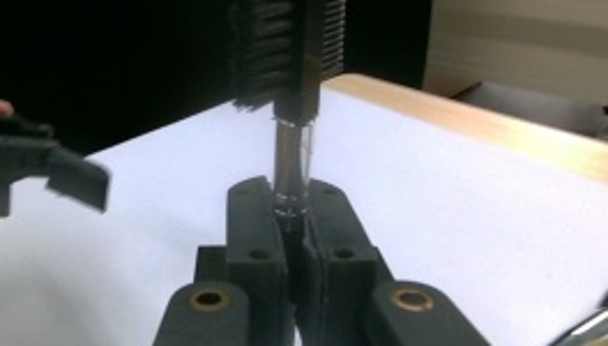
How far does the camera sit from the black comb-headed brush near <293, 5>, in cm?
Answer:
7.6 cm.
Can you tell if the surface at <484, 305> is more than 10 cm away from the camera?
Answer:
Yes.
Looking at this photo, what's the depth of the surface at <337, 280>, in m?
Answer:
0.076 m.
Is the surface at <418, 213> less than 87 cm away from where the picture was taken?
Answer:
Yes.
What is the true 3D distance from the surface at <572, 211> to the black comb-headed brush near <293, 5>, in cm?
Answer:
35.1 cm.
